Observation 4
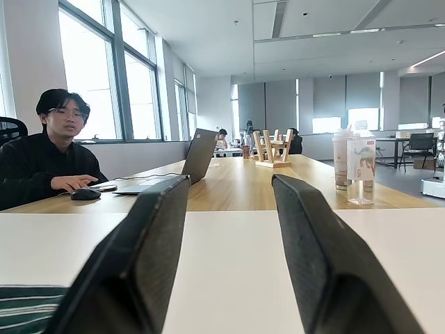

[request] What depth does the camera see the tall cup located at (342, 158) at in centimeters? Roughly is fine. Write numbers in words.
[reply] sixty-three centimetres
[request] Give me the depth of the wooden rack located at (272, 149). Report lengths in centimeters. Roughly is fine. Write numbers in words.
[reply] one hundred thirty-four centimetres
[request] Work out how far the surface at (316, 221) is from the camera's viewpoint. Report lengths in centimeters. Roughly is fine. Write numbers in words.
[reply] six centimetres
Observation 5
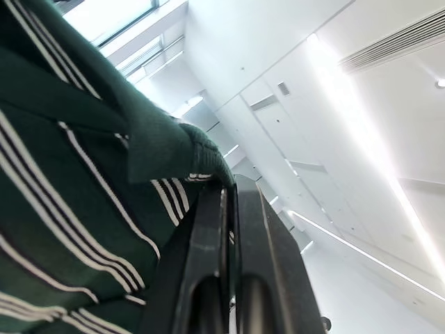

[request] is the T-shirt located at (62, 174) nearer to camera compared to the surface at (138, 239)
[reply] yes
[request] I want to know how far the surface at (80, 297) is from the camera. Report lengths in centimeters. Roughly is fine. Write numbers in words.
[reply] ten centimetres
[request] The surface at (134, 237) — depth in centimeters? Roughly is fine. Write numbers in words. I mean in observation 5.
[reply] ten centimetres
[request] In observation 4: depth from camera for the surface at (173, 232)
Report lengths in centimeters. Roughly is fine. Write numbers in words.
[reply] eight centimetres
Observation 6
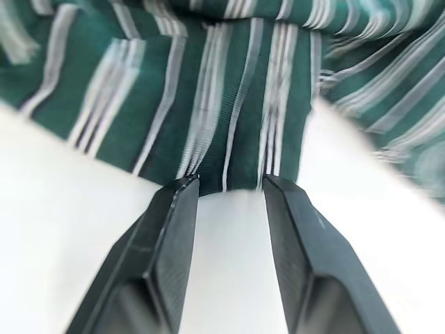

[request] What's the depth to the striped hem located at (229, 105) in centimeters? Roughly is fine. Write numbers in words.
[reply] ten centimetres
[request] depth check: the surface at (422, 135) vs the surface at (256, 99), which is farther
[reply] the surface at (422, 135)
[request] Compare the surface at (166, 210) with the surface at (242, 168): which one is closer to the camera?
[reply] the surface at (166, 210)
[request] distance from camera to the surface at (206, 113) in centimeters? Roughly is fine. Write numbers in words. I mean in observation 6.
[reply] ten centimetres
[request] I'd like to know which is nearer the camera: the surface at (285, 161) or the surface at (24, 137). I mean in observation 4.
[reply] the surface at (24, 137)
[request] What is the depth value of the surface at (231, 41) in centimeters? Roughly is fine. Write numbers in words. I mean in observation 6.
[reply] eleven centimetres
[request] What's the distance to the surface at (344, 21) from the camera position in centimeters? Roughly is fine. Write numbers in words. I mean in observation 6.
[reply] eleven centimetres
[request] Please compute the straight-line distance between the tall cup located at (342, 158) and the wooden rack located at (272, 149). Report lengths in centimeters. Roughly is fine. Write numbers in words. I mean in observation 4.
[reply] seventy-two centimetres
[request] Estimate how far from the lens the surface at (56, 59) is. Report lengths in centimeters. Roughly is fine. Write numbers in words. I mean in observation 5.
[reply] seven centimetres
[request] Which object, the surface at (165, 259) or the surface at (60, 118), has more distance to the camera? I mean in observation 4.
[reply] the surface at (60, 118)
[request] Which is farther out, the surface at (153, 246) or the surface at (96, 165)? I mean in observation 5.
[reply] the surface at (153, 246)
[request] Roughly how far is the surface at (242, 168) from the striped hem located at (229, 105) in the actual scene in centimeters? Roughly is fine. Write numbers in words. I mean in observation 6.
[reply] three centimetres
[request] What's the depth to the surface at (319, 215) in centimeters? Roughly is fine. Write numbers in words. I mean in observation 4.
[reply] six centimetres
